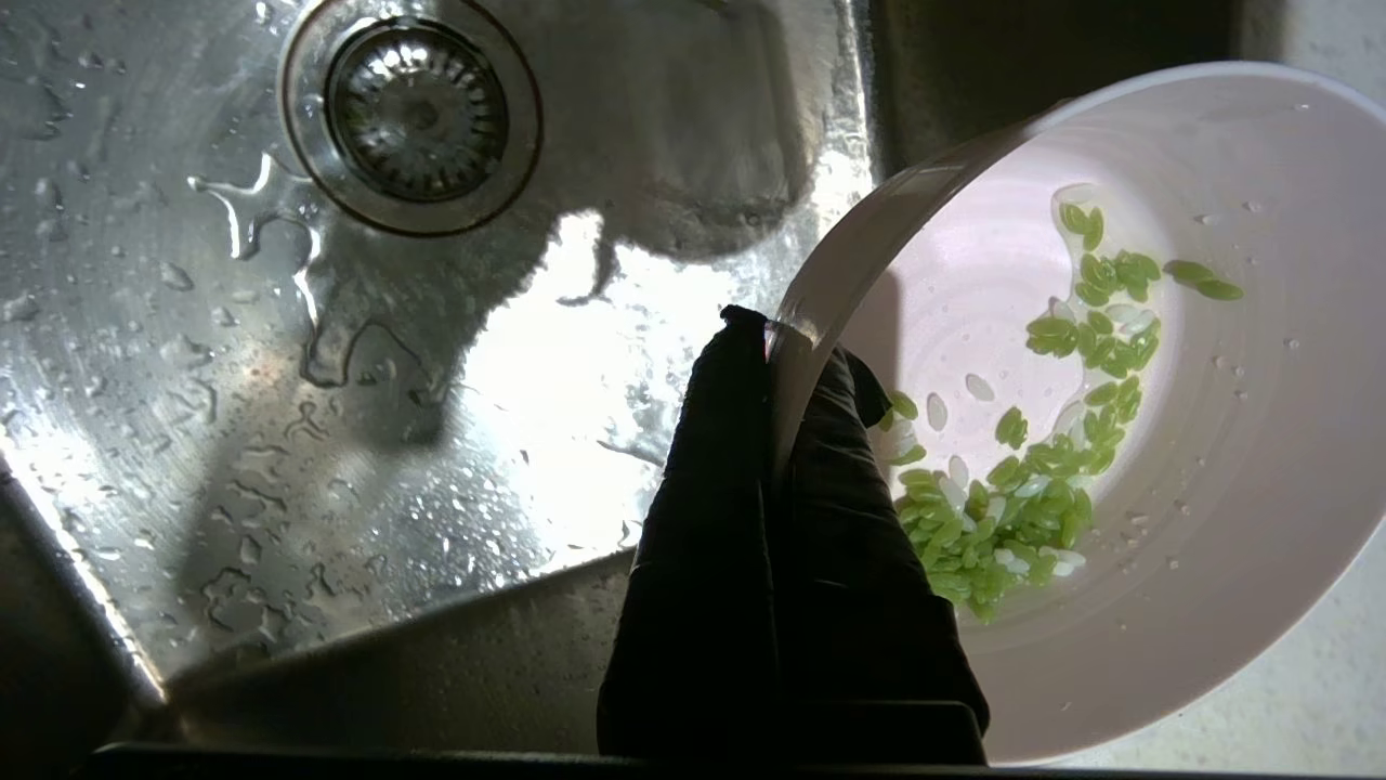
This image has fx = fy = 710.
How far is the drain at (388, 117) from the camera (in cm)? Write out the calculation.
Real span ≈ 11.2 cm
Edges: (286, 117), (538, 117)
Span in pixels = 538 − 286 = 252 px
Depth = focal length × real span ÷ span in pixels = 710 × 11.2 ÷ 252 = 31.6 cm
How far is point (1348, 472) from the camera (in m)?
0.154
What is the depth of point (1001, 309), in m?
0.155
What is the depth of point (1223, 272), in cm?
15.2
